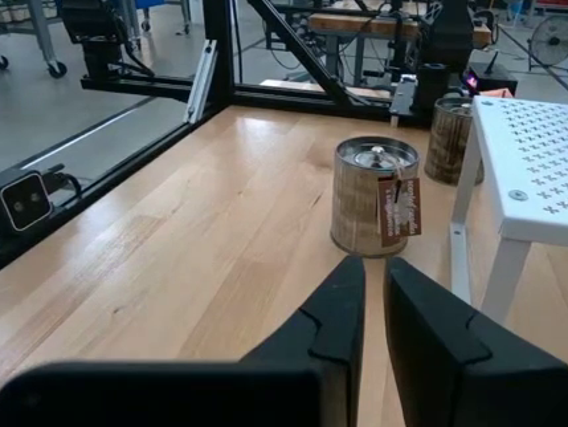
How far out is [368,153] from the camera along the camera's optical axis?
0.376 metres

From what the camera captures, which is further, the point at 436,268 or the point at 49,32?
the point at 49,32

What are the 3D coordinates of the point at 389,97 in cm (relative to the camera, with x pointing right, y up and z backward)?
(19.7, 21.5, -77.5)

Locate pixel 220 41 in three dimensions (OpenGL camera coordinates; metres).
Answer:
(-0.103, 0.283, -0.719)

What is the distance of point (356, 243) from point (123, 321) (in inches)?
7.83

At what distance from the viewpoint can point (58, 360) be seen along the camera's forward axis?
12.10 inches

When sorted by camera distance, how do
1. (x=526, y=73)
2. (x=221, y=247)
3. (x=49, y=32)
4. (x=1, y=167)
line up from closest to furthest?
(x=221, y=247) → (x=1, y=167) → (x=526, y=73) → (x=49, y=32)

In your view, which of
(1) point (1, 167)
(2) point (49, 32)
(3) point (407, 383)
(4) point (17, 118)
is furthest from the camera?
(2) point (49, 32)

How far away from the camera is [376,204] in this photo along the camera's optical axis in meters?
0.361

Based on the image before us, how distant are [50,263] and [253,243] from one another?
0.174m

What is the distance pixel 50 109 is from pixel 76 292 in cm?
315.7

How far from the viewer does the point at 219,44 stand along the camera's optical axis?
0.722m

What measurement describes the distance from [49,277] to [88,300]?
5.1 centimetres

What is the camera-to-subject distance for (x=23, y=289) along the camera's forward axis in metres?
0.370

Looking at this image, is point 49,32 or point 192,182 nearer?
point 192,182

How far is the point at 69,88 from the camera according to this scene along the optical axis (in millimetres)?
3516

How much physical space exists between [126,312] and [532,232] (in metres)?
0.288

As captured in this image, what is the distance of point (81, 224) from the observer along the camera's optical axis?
451 mm

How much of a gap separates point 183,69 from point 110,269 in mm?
3054

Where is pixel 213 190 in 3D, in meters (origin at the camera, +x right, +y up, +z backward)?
(-0.078, 0.027, -0.506)

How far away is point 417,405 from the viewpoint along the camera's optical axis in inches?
3.12

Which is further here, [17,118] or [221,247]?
[17,118]

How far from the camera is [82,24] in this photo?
0.776m
